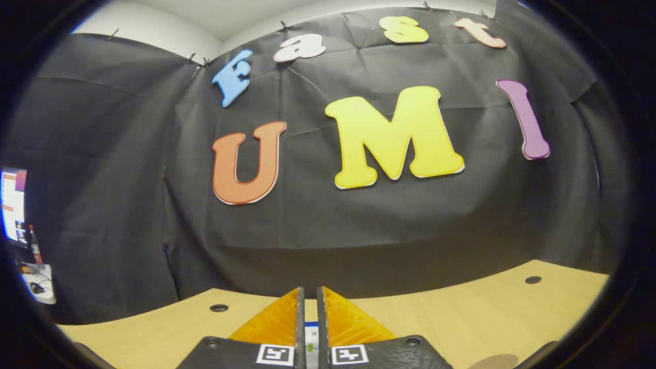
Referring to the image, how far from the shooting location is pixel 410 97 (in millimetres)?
570

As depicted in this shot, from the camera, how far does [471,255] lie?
0.451m

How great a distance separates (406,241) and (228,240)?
571 millimetres

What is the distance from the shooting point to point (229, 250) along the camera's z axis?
2.102 feet

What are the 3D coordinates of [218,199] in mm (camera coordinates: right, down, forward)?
(-404, 59, 707)

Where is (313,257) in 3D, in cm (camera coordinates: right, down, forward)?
(-3.9, 23.4, 56.7)

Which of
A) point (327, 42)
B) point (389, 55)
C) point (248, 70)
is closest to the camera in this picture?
point (389, 55)

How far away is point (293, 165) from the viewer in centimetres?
65.5

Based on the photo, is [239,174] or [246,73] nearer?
[239,174]

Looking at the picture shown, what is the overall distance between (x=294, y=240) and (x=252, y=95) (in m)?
0.687

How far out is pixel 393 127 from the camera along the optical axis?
0.576m

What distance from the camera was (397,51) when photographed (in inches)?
24.51

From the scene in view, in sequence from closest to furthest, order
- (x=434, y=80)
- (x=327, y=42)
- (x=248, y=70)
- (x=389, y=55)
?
1. (x=434, y=80)
2. (x=389, y=55)
3. (x=327, y=42)
4. (x=248, y=70)

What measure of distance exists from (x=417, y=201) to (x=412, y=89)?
15.57 inches

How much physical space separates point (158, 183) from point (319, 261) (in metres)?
0.797

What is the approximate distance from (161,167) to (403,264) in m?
1.060

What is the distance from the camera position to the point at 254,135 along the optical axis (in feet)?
2.395

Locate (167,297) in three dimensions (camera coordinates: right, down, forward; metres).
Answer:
(-0.683, 0.544, 0.574)

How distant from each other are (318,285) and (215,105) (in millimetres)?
976

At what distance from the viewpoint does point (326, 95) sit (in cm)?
66.7

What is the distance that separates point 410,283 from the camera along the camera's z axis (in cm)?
49.4

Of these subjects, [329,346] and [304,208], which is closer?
[329,346]

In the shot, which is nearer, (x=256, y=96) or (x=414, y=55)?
(x=414, y=55)
